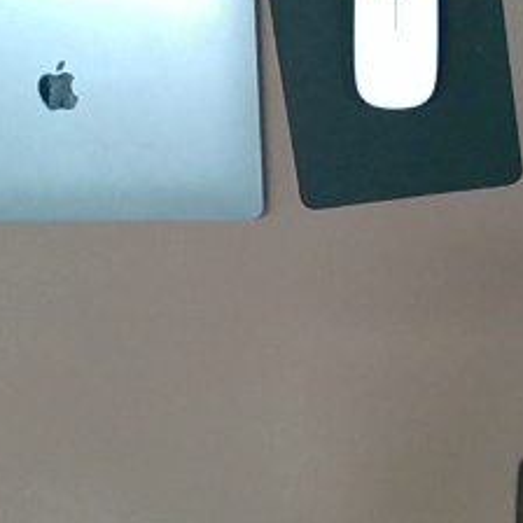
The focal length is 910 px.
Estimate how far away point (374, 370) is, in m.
0.70
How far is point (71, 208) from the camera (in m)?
0.69
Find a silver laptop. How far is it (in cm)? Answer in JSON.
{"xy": [57, 78], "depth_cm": 67.3}
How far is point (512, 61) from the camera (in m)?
0.65
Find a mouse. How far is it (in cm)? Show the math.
Position in the image: (395, 31)
Opposite edges: (353, 28), (437, 28)
Span in the image = 437 - 353 = 84 px
Actual span ≈ 5.9 cm
Distance from the camera = focal length * actual span / span in the image = 910 * 5.9 / 84 = 63.9 cm
